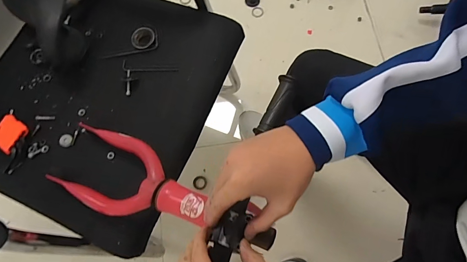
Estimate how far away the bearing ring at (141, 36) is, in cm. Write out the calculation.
Opposite edges: (131, 37), (155, 37)
Real span: about 4.7 cm
Span in pixels = 155 - 131 = 24 px
Focal length: about 320 px
Distance = focal length * real span / span in pixels = 320 * 4.7 / 24 = 62.7 cm
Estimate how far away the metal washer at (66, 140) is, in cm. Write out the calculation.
Opposite edges: (58, 140), (73, 140)
Real span: about 2.6 cm
Span in pixels = 73 - 58 = 15 px
Distance = focal length * real span / span in pixels = 320 * 2.6 / 15 = 55.5 cm
